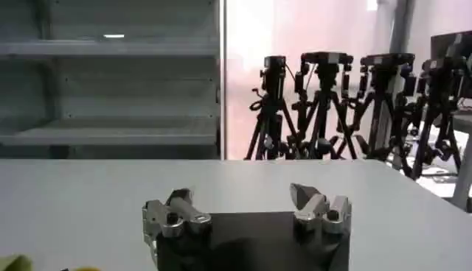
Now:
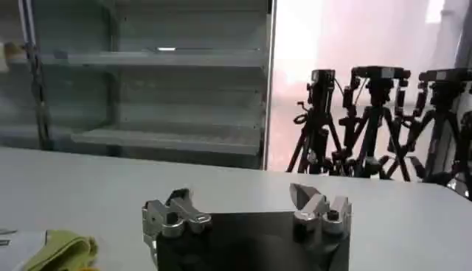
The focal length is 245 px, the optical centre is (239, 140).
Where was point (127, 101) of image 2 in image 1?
[69, 95]
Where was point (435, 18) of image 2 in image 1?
[373, 6]
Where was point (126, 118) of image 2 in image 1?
[70, 115]
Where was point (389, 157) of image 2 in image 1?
[338, 138]
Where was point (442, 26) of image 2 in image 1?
[377, 14]
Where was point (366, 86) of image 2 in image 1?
[315, 71]
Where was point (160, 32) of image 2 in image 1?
[101, 18]
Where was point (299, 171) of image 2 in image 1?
[257, 157]
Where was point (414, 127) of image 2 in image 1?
[358, 108]
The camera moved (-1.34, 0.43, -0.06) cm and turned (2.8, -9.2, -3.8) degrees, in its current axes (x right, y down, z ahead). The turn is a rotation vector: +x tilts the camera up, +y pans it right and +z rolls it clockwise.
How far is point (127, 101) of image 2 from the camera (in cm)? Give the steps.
Match in image 1: (69, 95)
Lens distortion: small
Without the rotation = (69, 95) rotated by (-2.8, 9.2, 3.8) degrees = (125, 102)
Shift in x = 125 - 127 = -2 px, too small to triangulate
Depth by eye ≈ 146.3 cm
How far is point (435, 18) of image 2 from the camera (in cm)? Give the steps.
Match in image 1: (373, 6)
Lens distortion: small
Without the rotation = (373, 6) rotated by (-2.8, 9.2, 3.8) degrees = (434, 18)
Shift in x = 434 - 435 = -1 px, too small to triangulate
Depth by eye ≈ 132.3 cm
